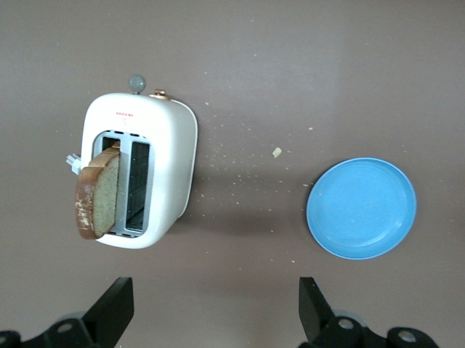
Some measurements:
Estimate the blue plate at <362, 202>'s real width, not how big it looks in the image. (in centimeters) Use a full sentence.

The blue plate at <362, 202> is roughly 19.8 centimeters across.

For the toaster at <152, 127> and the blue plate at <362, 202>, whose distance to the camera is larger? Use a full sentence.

Between the toaster at <152, 127> and the blue plate at <362, 202>, the object deeper in the scene is the blue plate.

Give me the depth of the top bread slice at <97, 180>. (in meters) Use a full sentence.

The range from the camera to the top bread slice at <97, 180> is 0.328 meters.

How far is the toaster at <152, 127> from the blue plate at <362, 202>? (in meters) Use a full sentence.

The toaster at <152, 127> and the blue plate at <362, 202> sit about 0.403 meters from each other.

